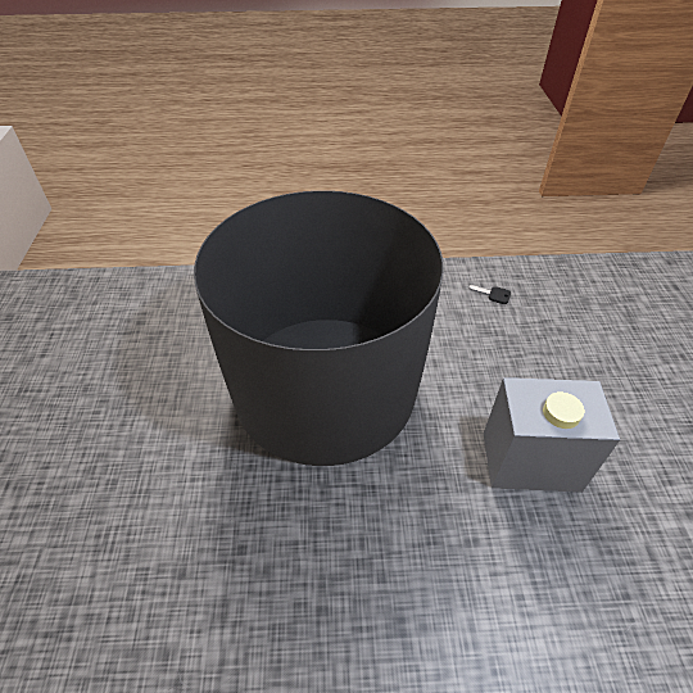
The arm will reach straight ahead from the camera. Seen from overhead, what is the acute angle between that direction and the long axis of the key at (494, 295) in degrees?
Approximately 66°
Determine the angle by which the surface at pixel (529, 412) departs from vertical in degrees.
Approximately 90°
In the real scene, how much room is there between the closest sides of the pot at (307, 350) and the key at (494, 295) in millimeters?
Approximately 118 mm
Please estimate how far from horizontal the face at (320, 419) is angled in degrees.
Approximately 88°
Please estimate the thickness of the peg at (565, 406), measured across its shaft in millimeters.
Approximately 25 mm
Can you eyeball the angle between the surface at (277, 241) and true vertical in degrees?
Approximately 1°
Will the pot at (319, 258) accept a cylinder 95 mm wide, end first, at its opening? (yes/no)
Yes
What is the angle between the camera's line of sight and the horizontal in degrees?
Approximately 48°
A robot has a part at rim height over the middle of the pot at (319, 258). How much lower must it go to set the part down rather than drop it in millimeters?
Approximately 145 mm
